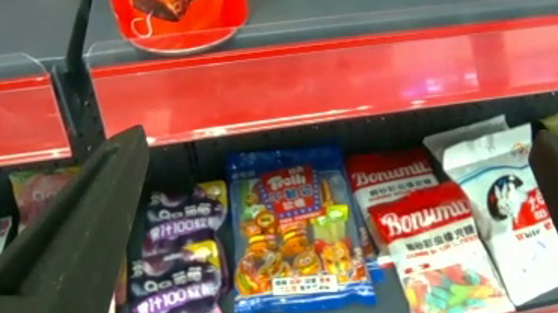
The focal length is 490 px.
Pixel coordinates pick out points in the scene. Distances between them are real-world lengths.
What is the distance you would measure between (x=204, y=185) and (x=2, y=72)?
464 millimetres

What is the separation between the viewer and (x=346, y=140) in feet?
2.379

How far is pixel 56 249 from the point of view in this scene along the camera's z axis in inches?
3.51

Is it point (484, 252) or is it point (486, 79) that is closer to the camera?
point (486, 79)

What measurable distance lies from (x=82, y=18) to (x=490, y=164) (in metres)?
0.547

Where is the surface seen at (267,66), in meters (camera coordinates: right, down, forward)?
(-0.005, -0.041, 0.230)

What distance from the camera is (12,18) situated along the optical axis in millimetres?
263

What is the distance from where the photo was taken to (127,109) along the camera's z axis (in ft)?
0.765

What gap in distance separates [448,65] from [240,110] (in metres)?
0.105

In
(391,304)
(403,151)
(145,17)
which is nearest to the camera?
(145,17)

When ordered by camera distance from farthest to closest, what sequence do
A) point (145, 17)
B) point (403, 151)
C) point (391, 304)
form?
point (403, 151), point (391, 304), point (145, 17)

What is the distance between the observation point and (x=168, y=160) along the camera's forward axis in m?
0.698

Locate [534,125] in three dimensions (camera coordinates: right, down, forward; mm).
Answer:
(408, -49, 755)

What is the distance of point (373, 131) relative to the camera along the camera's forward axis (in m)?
0.727

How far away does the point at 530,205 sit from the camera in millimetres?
610

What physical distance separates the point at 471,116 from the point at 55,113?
0.646 meters

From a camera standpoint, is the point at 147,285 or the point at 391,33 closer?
the point at 391,33

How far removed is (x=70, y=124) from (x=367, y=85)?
14.5 centimetres

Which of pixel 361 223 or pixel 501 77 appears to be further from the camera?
pixel 361 223

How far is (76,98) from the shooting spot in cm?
24.3

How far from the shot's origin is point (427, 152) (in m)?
0.708

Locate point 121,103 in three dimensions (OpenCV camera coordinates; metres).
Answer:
(-0.072, -0.024, 0.232)

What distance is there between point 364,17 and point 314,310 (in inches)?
16.21
